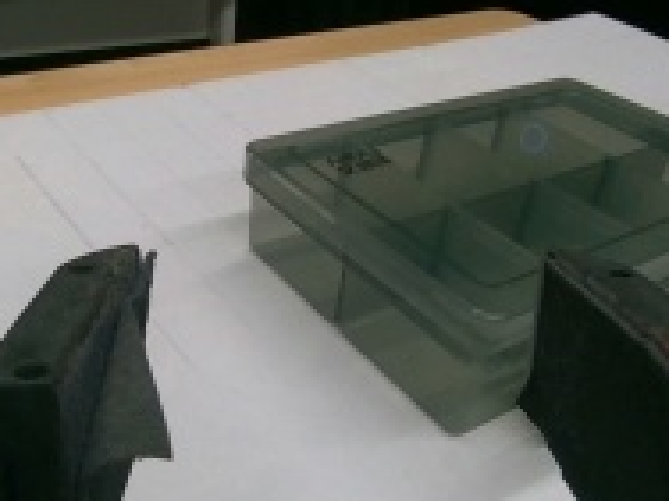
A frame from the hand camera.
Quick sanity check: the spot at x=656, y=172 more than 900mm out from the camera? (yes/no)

no

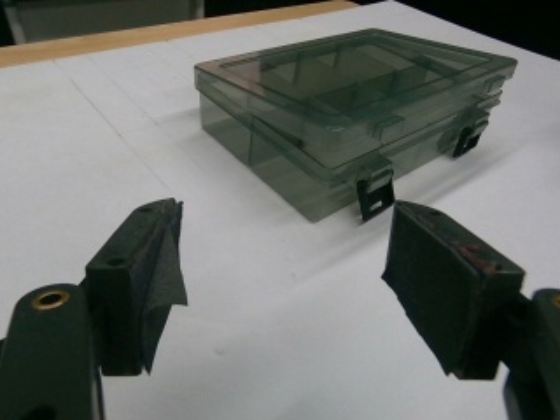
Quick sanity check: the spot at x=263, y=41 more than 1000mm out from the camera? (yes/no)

no

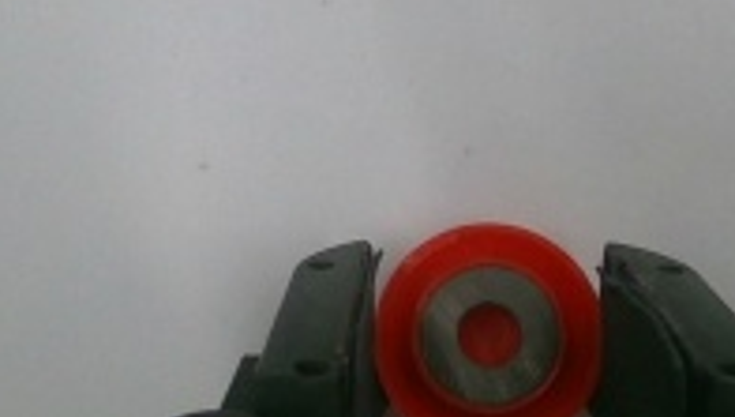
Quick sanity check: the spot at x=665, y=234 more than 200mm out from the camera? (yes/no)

no

